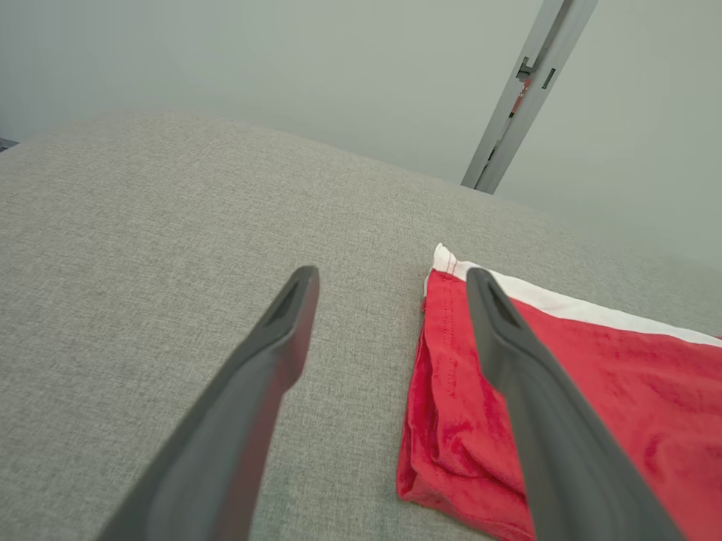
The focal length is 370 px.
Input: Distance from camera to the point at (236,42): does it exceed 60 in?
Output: Nope
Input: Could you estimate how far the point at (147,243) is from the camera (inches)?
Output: Along the camera's viewing axis, the point at (147,243) is 9.5 in out.
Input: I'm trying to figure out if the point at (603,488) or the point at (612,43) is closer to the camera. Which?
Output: Between the point at (603,488) and the point at (612,43), the one more in the foreground is the point at (603,488).
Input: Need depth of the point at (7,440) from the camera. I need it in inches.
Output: The point at (7,440) is at a depth of 5.9 in.
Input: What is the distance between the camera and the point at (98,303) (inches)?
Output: As far as I can tell, the point at (98,303) is 8.0 in from the camera.
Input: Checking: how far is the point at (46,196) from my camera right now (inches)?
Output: The estimated depth of the point at (46,196) from the camera is 10.1 in.
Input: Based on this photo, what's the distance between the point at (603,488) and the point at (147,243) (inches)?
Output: Taking depth into account, the point at (603,488) and the point at (147,243) are 10.3 in apart.
